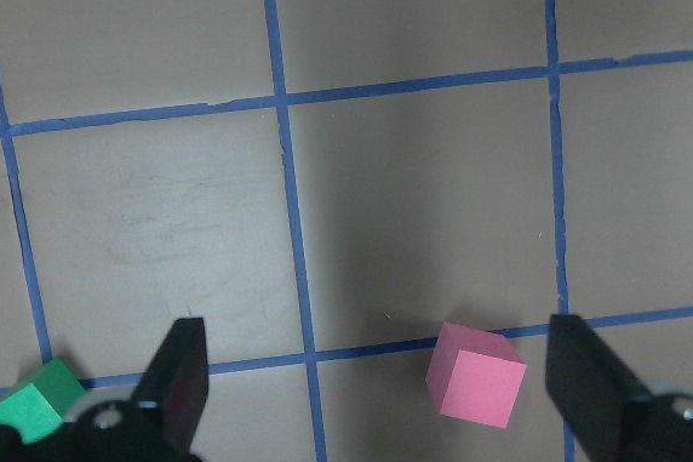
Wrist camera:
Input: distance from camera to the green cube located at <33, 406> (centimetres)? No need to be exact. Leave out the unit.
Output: 47
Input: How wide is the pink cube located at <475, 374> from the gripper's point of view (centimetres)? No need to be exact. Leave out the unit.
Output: 8
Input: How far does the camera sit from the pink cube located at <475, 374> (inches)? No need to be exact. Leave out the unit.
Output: 19
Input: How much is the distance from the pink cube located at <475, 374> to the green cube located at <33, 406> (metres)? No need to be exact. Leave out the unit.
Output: 0.37
